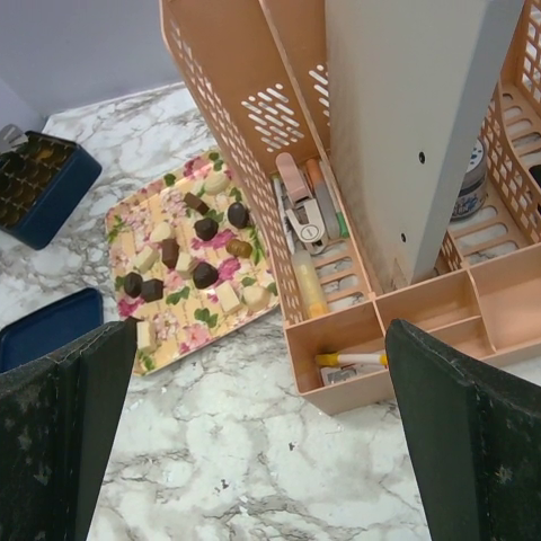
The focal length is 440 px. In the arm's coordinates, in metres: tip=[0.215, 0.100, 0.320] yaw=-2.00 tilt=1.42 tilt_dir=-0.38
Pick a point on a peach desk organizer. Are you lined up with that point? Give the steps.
Peach desk organizer: pixel (250, 59)
Where the gripper would land if lowered vertically: (392, 459)
Gap right in the picture ≈ -0.062 m
Gap up in the picture ≈ 0.356 m
Picture right, in the arm's axes = (cos(yaw), sin(yaw)) = (cos(-2.00), sin(-2.00)) = (-0.416, -0.909)
Picture up, in the arm's axes = (-sin(yaw), cos(yaw)) = (0.909, -0.416)
Move = gap right × picture right + gap up × picture up = -0.062 × (-0.416, -0.909) + 0.356 × (0.909, -0.416) = (0.349, -0.092) m
Goal = tip + move = (0.215, 0.100) + (0.349, -0.092) = (0.564, 0.008) m
Distance to move = √(0.349² + (-0.092)²) = 0.361 m
Lined up (within 0.02 m)? 0.361 ≥ 0.02, so no
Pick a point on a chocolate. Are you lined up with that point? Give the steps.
Chocolate: pixel (205, 275)
Where the gripper would land if lowered vertically: (392, 459)
Gap right in the picture ≈ -0.192 m
Gap up in the picture ≈ 0.221 m
Picture right, in the arm's axes = (cos(yaw), sin(yaw)) = (cos(-2.00), sin(-2.00)) = (-0.416, -0.909)
Picture up, in the arm's axes = (-sin(yaw), cos(yaw)) = (0.909, -0.416)
Move = gap right × picture right + gap up × picture up = -0.192 × (-0.416, -0.909) + 0.221 × (0.909, -0.416) = (0.281, 0.083) m
Goal = tip + move = (0.215, 0.100) + (0.281, 0.083) = (0.496, 0.183) m
Distance to move = √(0.281² + 0.083²) = 0.293 m
Lined up (within 0.02 m)? 0.293 ≥ 0.02, so no
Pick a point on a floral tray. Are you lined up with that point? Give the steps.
Floral tray: pixel (189, 320)
Where the gripper would land if lowered vertically: (392, 459)
Gap right in the picture ≈ -0.220 m
Gap up in the picture ≈ 0.172 m
Picture right, in the arm's axes = (cos(yaw), sin(yaw)) = (cos(-2.00), sin(-2.00)) = (-0.416, -0.909)
Picture up, in the arm's axes = (-sin(yaw), cos(yaw)) = (0.909, -0.416)
Move = gap right × picture right + gap up × picture up = -0.220 × (-0.416, -0.909) + 0.172 × (0.909, -0.416) = (0.248, 0.128) m
Goal = tip + move = (0.215, 0.100) + (0.248, 0.128) = (0.463, 0.228) m
Distance to move = √(0.248² + 0.128²) = 0.279 m
Lined up (within 0.02 m)? 0.279 ≥ 0.02, so no
